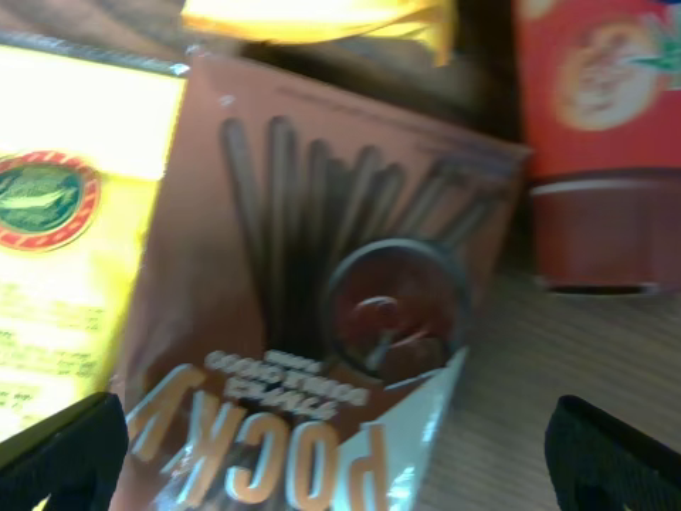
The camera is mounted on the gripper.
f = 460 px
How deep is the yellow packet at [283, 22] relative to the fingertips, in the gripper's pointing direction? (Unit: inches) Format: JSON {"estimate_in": 1.6}
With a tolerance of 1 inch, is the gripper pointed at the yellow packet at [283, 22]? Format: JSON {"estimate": false}
